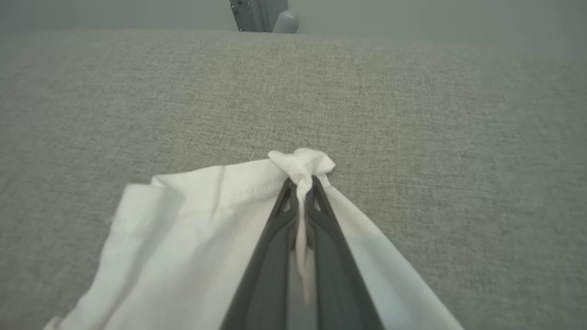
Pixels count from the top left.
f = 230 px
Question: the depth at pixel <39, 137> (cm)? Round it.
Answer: 12cm

